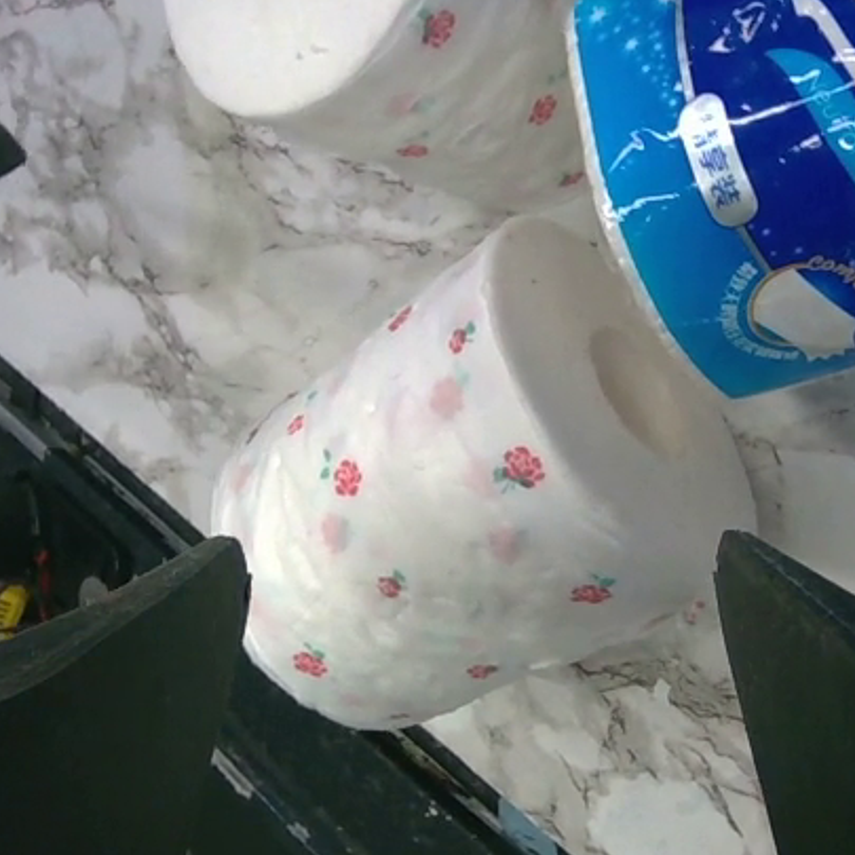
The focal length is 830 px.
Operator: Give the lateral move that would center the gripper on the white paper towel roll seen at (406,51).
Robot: It's 0.7 in to the left.
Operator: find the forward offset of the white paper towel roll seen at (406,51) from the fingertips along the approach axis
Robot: 4.3 in from the fingertips.
